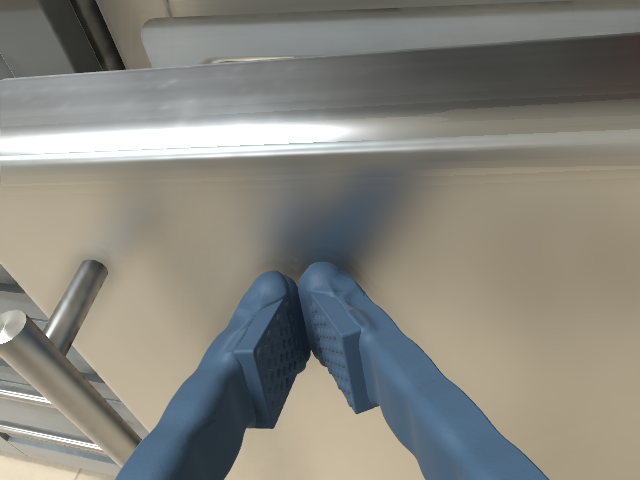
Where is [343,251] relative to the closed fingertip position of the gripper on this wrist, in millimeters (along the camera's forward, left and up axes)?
(-14, -12, 19)

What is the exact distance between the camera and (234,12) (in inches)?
9.05

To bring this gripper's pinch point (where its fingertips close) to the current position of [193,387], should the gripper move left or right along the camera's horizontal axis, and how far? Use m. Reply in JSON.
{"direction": "left", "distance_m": 0.025}

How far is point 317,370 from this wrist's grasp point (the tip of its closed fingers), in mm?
52

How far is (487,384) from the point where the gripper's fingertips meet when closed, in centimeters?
8.5

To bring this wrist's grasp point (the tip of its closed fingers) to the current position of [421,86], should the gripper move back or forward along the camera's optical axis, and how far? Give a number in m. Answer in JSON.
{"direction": "back", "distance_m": 0.034}

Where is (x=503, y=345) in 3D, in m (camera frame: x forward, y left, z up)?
(0.187, -0.065, -0.037)

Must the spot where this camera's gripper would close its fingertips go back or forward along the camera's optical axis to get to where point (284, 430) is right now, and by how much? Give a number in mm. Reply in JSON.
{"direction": "forward", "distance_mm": 91}

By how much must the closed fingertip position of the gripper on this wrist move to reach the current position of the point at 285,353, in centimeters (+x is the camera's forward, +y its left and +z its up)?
(-2.1, 0.5, -1.0)

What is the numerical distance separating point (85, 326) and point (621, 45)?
0.209 m

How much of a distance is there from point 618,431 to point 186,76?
8.63 inches

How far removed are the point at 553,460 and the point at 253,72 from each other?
22.2 centimetres

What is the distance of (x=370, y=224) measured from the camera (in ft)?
0.497

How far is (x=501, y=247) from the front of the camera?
15.1 centimetres

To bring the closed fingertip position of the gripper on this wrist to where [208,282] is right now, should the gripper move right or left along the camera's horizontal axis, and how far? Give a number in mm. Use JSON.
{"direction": "left", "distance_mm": 33}

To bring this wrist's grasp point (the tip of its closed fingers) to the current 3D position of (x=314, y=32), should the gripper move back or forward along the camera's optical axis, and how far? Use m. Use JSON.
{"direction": "forward", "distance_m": 0.052}

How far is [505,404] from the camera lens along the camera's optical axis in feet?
0.714

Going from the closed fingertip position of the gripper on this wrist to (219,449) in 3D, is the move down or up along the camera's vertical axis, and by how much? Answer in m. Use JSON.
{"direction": "down", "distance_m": 0.025}

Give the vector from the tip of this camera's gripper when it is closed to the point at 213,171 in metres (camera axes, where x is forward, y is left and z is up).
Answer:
(-0.030, 0.024, 0.041)

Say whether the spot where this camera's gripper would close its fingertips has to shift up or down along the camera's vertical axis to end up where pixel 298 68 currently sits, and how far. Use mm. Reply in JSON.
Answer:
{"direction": "up", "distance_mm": 74}
